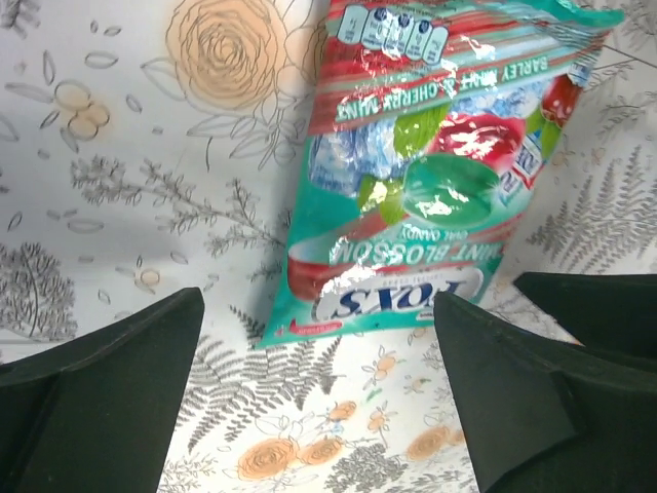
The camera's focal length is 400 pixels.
the teal candy bag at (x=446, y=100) separation from fingertips:
0.09 m
